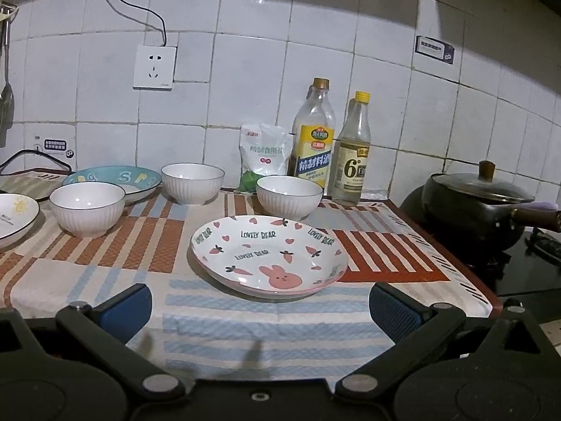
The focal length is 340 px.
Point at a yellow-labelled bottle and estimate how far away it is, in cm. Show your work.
Location: (353, 146)
Edge pixels: (337, 145), (368, 151)
Apparent size = sqrt((368 - 337)^2 + (151 - 145)^2) = 32 px
Physical size ≈ 6.7 cm
Distance = focal length * physical size / apparent size = 340 * 6.7 / 32 = 71.2 cm
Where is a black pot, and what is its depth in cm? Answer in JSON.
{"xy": [481, 212], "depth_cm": 54.1}
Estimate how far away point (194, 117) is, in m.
0.691
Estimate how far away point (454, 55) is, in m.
0.679
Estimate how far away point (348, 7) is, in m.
0.627
